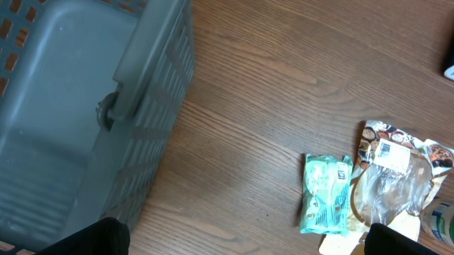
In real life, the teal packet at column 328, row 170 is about 11.7 centimetres long.
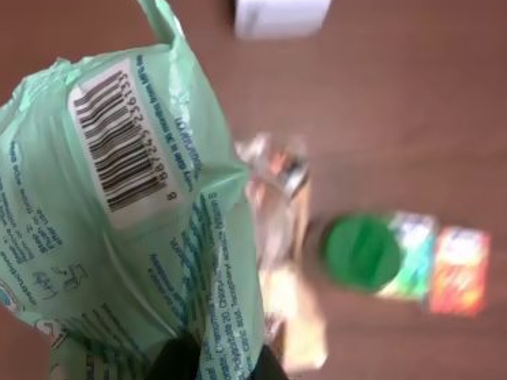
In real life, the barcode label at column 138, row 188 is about 3.0 centimetres long.
